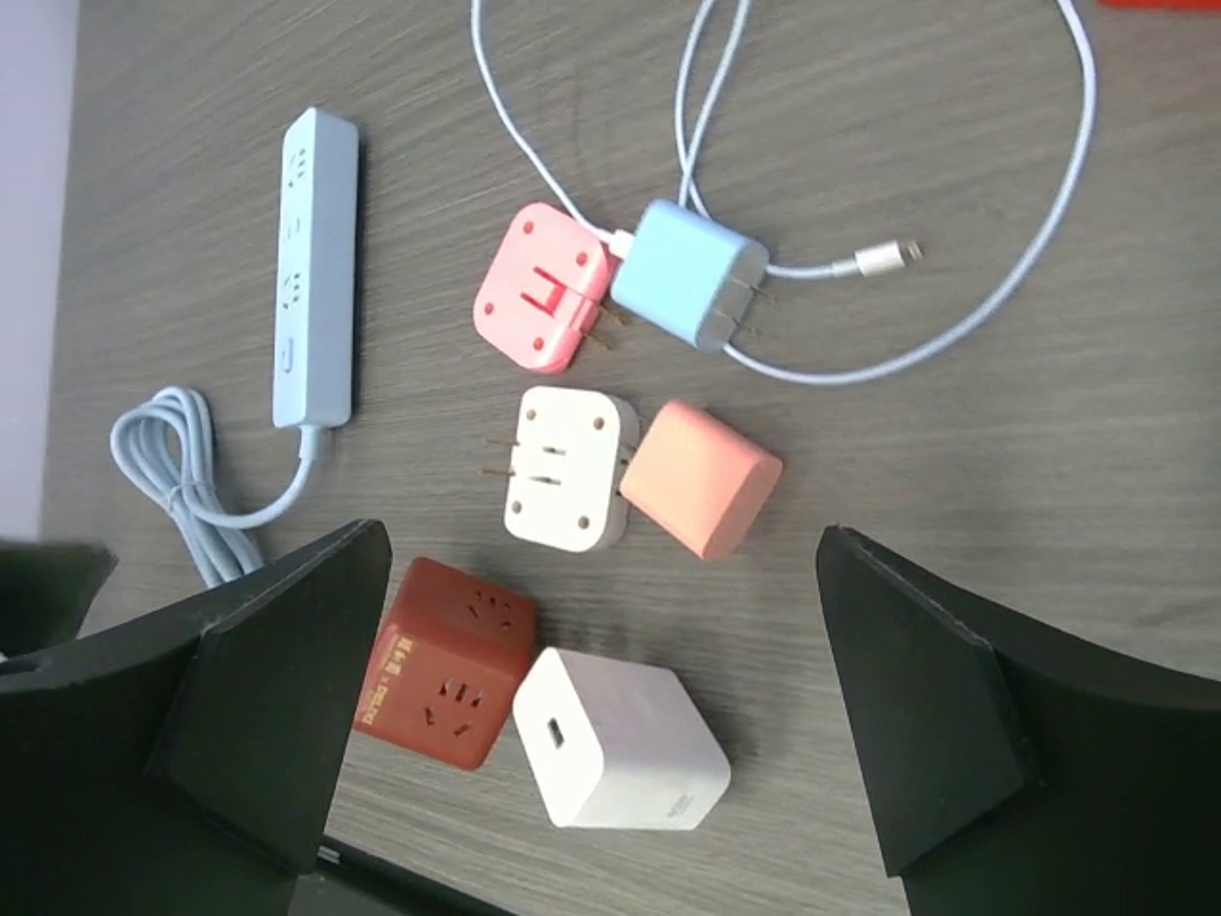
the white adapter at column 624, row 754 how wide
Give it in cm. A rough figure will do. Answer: 7 cm.
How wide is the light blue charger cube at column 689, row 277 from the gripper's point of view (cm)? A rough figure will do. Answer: 5 cm.
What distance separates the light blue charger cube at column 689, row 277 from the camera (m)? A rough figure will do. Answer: 0.26 m.
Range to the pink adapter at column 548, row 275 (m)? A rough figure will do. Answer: 0.32 m.
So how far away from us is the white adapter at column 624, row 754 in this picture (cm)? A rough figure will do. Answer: 23 cm.
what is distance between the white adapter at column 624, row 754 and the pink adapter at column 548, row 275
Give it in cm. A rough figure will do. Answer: 19 cm.
